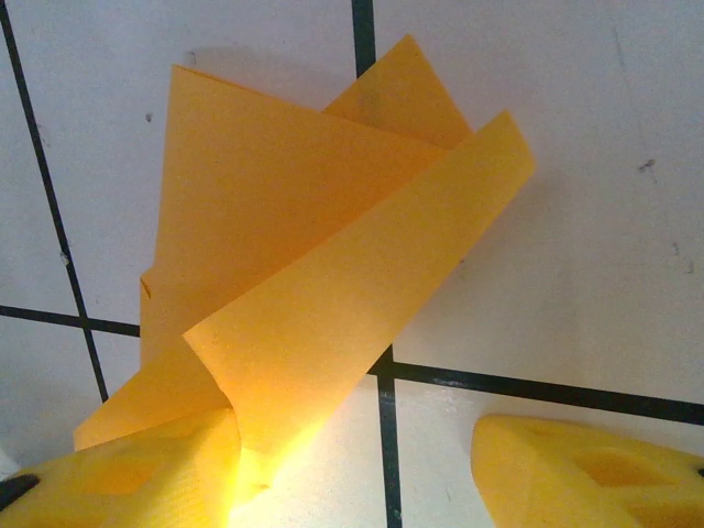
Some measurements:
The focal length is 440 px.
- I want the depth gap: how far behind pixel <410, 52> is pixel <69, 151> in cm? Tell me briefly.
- Approximately 3.9 cm.
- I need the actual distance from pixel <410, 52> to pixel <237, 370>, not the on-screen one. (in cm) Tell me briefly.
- roughly 6.5 cm
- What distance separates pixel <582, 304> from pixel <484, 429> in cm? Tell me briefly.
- Estimated: 3.2 cm.
